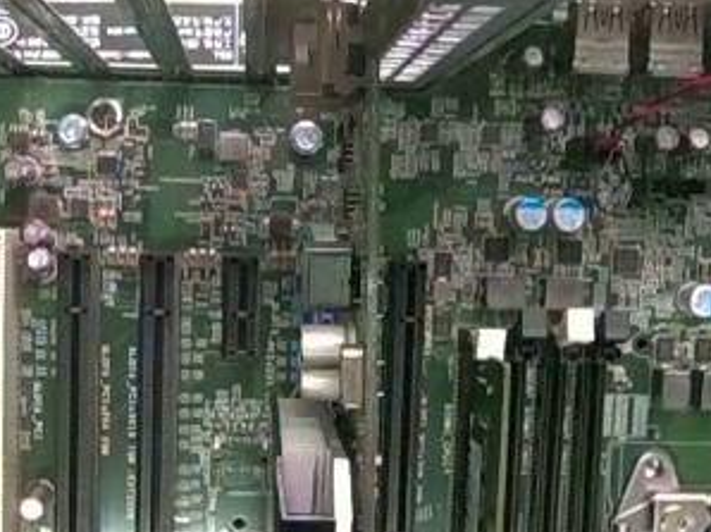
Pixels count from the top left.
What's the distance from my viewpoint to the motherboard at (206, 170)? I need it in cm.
23.4 cm
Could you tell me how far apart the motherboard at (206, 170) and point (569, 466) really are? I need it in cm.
12.0 cm
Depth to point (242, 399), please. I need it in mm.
238 mm
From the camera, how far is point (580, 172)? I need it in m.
0.245 m
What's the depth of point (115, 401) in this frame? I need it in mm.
234 mm
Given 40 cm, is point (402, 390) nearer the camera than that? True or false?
true
